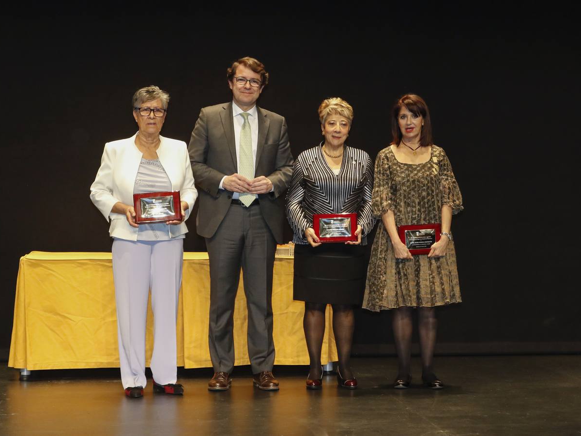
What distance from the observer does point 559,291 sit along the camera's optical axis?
5.35 m

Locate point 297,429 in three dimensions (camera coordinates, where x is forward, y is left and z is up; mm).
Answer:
(3219, -29, -935)

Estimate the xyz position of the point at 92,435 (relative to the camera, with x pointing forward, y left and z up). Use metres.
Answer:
(3.12, 0.85, -0.93)

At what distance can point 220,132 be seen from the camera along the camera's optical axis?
3996 millimetres

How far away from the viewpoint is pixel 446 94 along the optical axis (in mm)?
5251

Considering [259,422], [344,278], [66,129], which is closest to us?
[259,422]

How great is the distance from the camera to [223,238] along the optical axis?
3.94 meters

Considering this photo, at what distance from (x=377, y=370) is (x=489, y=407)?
3.67ft

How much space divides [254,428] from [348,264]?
1.11 m

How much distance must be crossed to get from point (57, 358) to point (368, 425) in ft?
6.84

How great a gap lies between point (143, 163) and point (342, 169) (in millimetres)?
1063

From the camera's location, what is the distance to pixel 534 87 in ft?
17.4

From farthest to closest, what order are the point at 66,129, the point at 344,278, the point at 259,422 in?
the point at 66,129 > the point at 344,278 > the point at 259,422

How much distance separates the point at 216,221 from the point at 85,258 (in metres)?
1.01

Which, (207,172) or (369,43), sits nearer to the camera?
(207,172)

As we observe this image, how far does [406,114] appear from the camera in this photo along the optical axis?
13.2ft

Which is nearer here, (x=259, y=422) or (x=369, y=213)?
(x=259, y=422)

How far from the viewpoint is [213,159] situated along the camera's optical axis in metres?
4.02

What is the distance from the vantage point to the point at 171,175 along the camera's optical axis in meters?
3.89

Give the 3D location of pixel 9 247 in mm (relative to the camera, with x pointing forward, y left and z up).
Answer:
(5034, 1934, -202)

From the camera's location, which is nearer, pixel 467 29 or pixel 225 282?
pixel 225 282

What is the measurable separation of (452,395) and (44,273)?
8.19 ft

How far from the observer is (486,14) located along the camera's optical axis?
526cm
